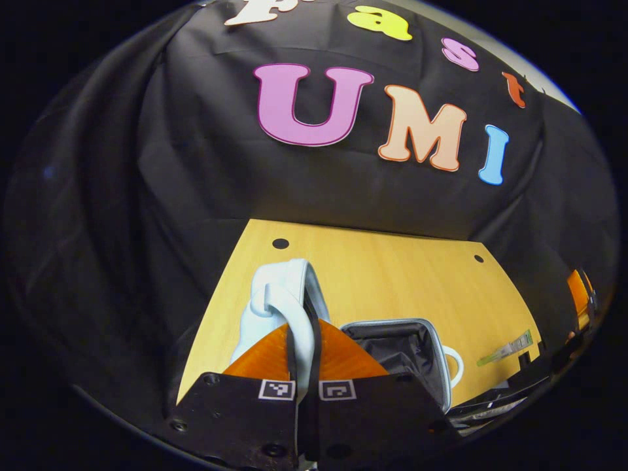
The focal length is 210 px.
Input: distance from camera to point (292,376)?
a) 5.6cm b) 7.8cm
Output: b
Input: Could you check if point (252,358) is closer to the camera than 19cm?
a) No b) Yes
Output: b
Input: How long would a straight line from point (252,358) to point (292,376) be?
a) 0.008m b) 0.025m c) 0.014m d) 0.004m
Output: b
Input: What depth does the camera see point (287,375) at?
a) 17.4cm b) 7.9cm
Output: b
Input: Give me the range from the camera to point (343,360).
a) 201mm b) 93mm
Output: b
